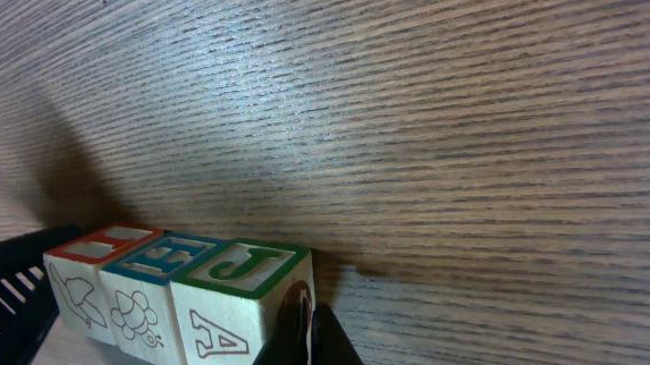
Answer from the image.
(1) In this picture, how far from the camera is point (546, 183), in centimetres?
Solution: 8
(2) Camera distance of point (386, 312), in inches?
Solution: 4
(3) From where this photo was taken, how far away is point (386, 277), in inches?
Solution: 4
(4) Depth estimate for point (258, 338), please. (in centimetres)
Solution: 9
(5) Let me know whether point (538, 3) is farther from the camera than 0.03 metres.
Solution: yes
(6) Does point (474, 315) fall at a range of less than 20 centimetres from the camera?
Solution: yes
